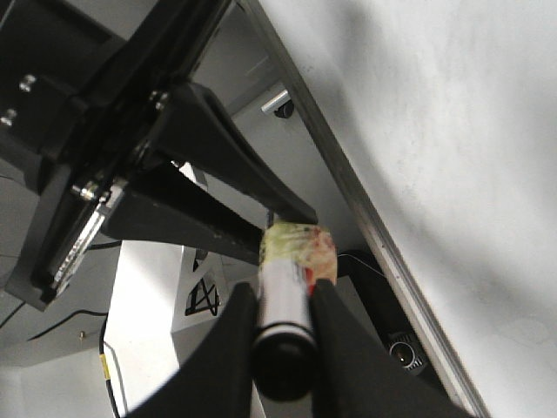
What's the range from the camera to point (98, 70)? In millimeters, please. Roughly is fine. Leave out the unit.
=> 139
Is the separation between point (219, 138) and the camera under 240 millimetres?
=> Yes
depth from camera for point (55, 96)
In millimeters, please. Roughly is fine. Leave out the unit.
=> 134
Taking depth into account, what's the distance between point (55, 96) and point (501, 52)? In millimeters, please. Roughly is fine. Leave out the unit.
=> 150
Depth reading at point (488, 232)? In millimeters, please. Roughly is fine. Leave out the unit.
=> 177
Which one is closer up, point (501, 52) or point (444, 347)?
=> point (501, 52)
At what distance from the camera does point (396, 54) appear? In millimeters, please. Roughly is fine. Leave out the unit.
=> 203
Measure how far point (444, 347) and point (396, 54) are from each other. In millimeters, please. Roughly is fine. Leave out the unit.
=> 150
